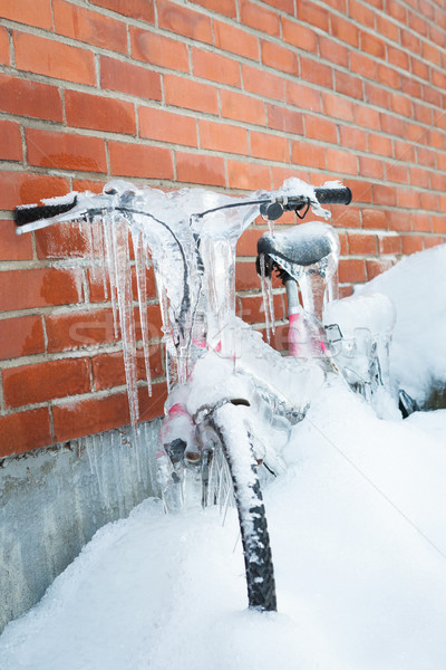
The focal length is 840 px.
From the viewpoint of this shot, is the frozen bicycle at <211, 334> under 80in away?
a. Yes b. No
a
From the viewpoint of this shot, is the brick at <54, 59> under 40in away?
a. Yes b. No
b
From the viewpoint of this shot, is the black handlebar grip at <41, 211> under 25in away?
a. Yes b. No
b
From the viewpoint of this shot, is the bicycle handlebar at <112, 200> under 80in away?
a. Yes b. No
a
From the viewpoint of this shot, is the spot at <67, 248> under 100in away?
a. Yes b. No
a
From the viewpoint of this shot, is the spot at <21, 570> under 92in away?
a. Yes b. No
a
